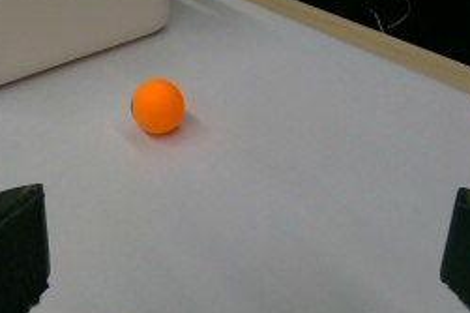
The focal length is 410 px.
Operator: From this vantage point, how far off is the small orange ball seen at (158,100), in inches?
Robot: 11.4 in
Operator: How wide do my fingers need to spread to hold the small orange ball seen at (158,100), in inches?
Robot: 1.5 in
